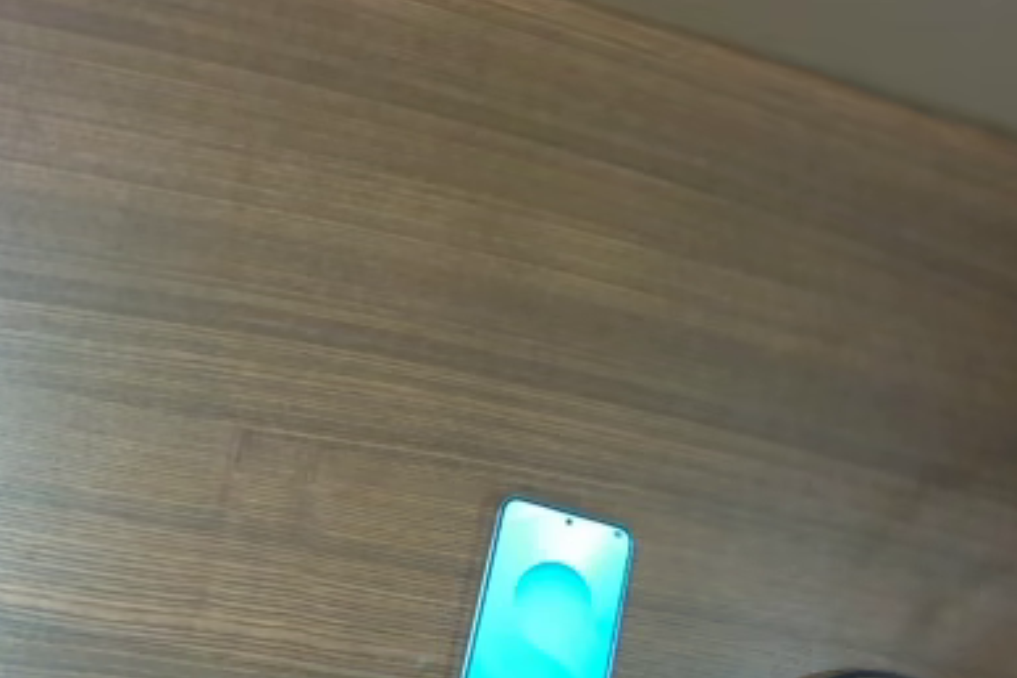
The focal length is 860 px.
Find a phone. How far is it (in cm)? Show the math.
Position in the image: (558, 566)
Edges: (468, 650), (607, 677)
Apparent size = sqrt((607 - 468)**2 + (677 - 650)**2) = 142 px
True size ~ 7.0 cm
Distance from the camera = focal length * true size / apparent size = 860 * 7.0 / 142 = 42.4 cm
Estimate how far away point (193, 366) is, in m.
0.405
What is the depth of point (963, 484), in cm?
48.0
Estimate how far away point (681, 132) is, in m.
0.487
